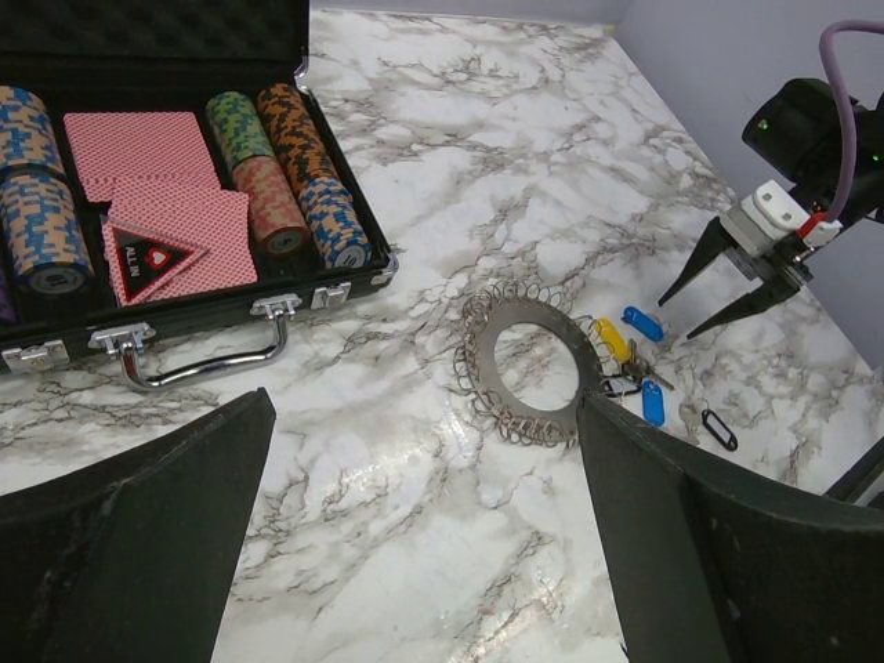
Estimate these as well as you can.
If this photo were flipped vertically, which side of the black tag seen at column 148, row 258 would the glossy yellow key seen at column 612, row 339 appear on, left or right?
right

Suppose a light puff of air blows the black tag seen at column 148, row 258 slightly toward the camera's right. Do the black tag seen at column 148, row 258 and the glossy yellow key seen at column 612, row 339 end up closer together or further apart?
closer together

